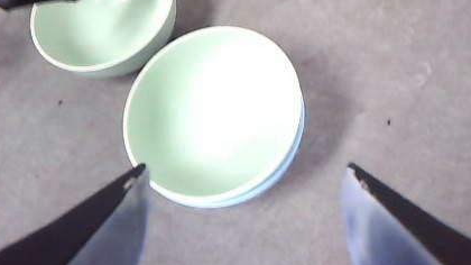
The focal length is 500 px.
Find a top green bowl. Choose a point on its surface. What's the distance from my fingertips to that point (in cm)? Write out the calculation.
Where the fingertips would meet: at (247, 176), depth ≈ 13.4 cm
Top green bowl: at (105, 35), depth ≈ 50.3 cm
Forward = object depth - fingertip depth = 50.3 - 13.4 = 36.9 cm
Right of the fingertips ≈ -14.1 cm
Down from the fingertips ≈ -6.9 cm
Total distance = sqrt(forward^2 + right^2 + down^2) = sqrt(36.9^2 + (-14.1)^2 + (-6.9)^2) = 40.1 cm
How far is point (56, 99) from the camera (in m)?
0.488
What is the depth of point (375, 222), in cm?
10.7
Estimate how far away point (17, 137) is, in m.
0.475
